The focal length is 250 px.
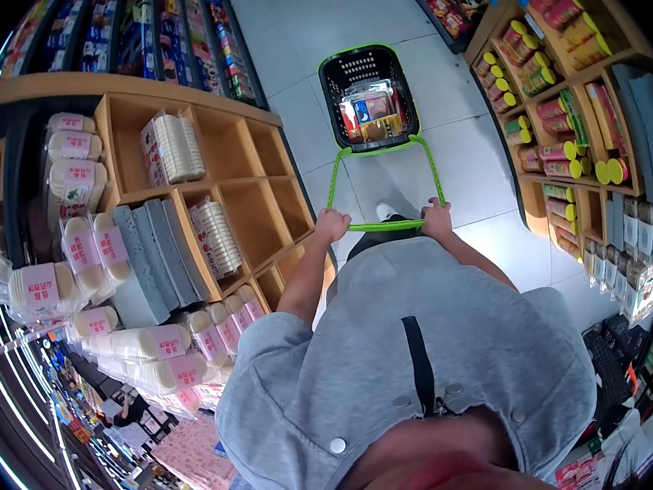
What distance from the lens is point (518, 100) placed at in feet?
2.491

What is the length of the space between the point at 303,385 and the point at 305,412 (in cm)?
2.8

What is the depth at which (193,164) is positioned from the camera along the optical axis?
67.3 centimetres

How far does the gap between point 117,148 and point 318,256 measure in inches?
29.43

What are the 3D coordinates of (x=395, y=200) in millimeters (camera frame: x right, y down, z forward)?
(390, -255, 1370)

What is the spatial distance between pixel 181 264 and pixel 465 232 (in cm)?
128.0

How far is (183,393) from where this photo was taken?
654 mm

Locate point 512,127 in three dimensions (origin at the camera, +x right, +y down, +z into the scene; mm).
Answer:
(914, -590, 880)

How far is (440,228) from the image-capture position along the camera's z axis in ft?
1.882

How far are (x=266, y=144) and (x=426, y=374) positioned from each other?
4.687 ft

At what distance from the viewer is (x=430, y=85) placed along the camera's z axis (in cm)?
112.6

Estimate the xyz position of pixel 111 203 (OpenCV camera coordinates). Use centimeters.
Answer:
(-53.4, -10.9, 44.9)

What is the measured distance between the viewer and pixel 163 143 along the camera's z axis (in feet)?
1.946

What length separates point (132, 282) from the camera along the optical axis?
47.0 centimetres

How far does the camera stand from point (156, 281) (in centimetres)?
51.5

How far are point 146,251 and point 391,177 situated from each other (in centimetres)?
124.3

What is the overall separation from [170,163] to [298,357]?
2.147 feet

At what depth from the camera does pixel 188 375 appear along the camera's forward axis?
487 mm
